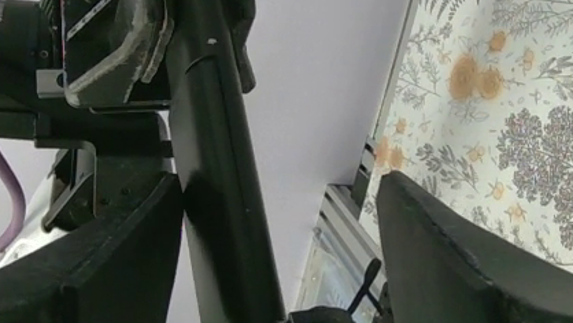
- the remote control at pixel column 211, row 119 camera distance: 136 mm.
- more distant of pixel column 477, row 281 / pixel column 199, row 101: Pixel column 199, row 101.
- range to pixel column 335, row 32: 756 mm.
- depth of pixel column 207, row 144: 135 mm.
